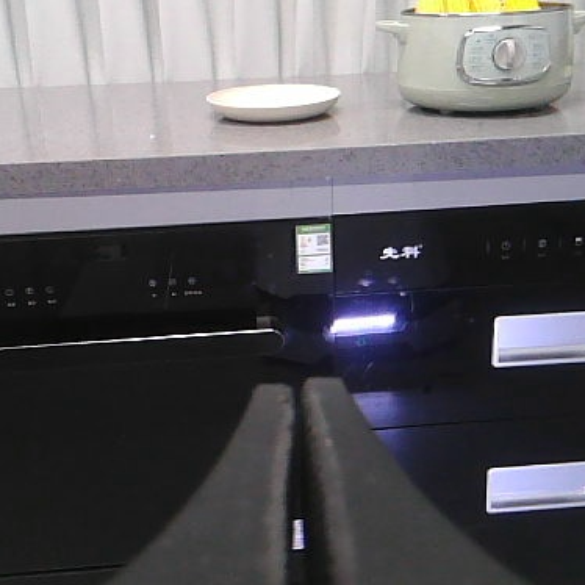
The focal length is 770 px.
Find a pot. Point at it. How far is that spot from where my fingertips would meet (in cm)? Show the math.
Where the fingertips would meet: pixel (296, 434), depth ≈ 12.0 cm
Pot: pixel (477, 60), depth ≈ 100.9 cm
Ahead = object depth − fingertip depth = 100.9 − 12.0 = 88.9 cm
Right of the fingertips ≈ 23.8 cm
Down from the fingertips ≈ -26.5 cm
Total distance = √(ahead² + right² + down²) = √(88.9² + 23.8² + (-26.5)²) = 95.8 cm
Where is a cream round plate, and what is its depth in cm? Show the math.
Location: (230, 104)
Opposite edges: (210, 103), (333, 103)
Apparent size = 333 − 210 = 123 px
True size ≈ 17.4 cm
Distance = focal length × true size ÷ apparent size = 770 × 17.4 ÷ 123 = 108.9 cm
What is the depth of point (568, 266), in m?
1.016
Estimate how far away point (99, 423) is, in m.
1.034
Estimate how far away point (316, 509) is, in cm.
9.4
